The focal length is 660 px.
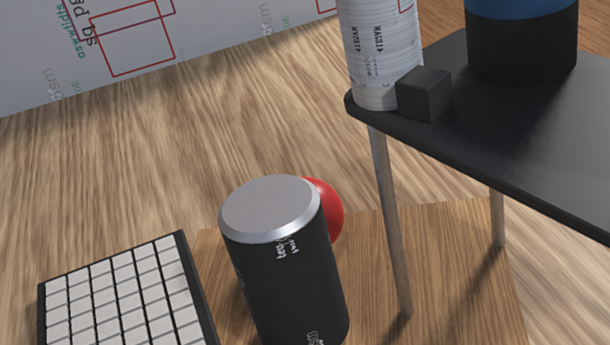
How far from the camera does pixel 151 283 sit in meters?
0.534

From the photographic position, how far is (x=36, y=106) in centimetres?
90.4

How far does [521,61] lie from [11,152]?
664 mm

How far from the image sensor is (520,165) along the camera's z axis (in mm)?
299

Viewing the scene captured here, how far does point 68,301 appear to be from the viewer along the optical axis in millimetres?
542

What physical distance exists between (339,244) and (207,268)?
0.114 m

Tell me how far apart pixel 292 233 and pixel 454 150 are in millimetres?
117

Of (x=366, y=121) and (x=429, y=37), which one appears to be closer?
(x=366, y=121)

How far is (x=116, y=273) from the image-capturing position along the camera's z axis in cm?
55.2

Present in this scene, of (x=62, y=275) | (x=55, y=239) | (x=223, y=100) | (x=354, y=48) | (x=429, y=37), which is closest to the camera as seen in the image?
(x=354, y=48)

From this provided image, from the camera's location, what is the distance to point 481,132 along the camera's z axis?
32.6 centimetres

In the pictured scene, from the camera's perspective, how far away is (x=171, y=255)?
0.556m

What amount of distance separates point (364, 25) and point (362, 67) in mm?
25

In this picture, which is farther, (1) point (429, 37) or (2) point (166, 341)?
(1) point (429, 37)

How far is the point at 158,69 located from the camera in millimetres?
924

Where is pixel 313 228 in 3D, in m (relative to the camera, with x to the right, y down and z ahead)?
(0.006, 0.034, 0.400)

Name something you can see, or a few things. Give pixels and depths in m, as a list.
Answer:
- cube (424, 93): 0.332 m
- can (286, 267): 0.400 m

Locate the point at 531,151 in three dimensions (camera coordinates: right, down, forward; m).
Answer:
(0.106, -0.010, 0.306)
